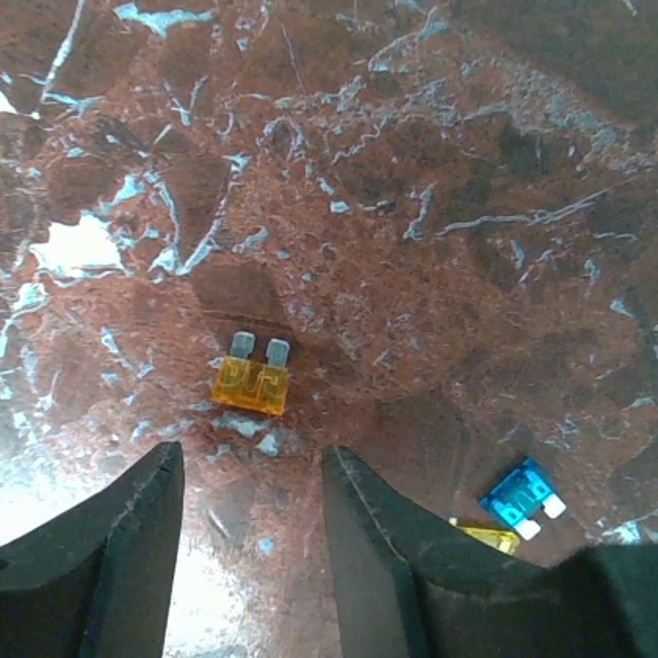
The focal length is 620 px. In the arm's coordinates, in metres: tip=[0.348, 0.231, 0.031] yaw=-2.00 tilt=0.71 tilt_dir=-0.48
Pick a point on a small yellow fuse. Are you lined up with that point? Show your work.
Small yellow fuse: at (249, 384)
Going straight down, the gripper lands at: (233, 438)
Error right in the picture: about 0.005 m
Error up in the picture: about 0.015 m
Picture right, in the arm's axes = (cos(yaw), sin(yaw)) = (cos(-2.00), sin(-2.00)) = (-0.416, -0.909)
Picture up, in the arm's axes = (-sin(yaw), cos(yaw)) = (0.909, -0.416)
Move = error right * picture right + error up * picture up = 0.005 * (-0.416, -0.909) + 0.015 * (0.909, -0.416) = (0.012, -0.011) m
New position = tip + move = (0.348, 0.231) + (0.012, -0.011) = (0.360, 0.220) m
Distance to move = sqrt(0.012^2 + (-0.011)^2) = 0.016 m
Lined up (within 0.02 m)? 0.016 < 0.02, so yes
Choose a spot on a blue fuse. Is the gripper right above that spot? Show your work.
Blue fuse: at (525, 492)
Going straight down, the gripper lands at: (233, 438)
Error right in the picture: about 0.080 m
Error up in the picture: about -0.016 m
Picture right, in the arm's axes = (cos(yaw), sin(yaw)) = (cos(-2.00), sin(-2.00)) = (-0.416, -0.909)
Picture up, in the arm's axes = (-sin(yaw), cos(yaw)) = (0.909, -0.416)
Move = error right * picture right + error up * picture up = 0.080 * (-0.416, -0.909) + (-0.016) * (0.909, -0.416) = (-0.048, -0.066) m
New position = tip + move = (0.348, 0.231) + (-0.048, -0.066) = (0.300, 0.165) m
Distance to move = sqrt((-0.048)^2 + (-0.066)^2) = 0.082 m
Lined up (within 0.02 m)? 0.082 >= 0.02, so no
